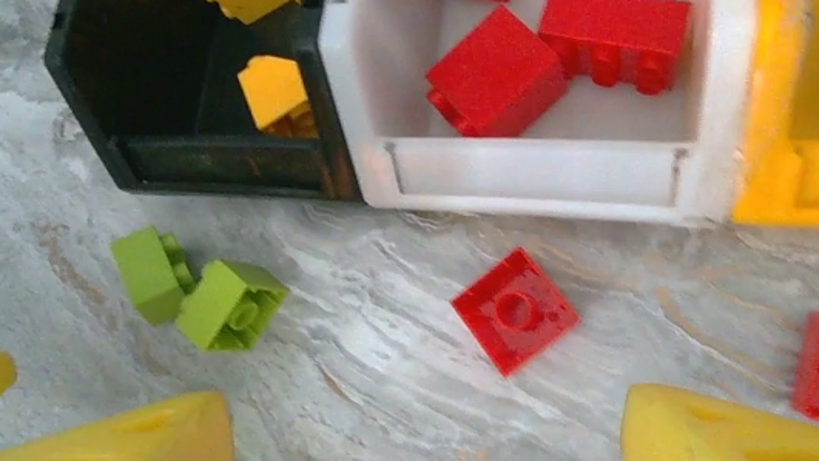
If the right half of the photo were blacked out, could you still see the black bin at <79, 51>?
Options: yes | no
yes
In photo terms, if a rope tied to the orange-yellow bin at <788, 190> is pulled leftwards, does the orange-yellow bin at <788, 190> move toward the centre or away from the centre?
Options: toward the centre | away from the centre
toward the centre
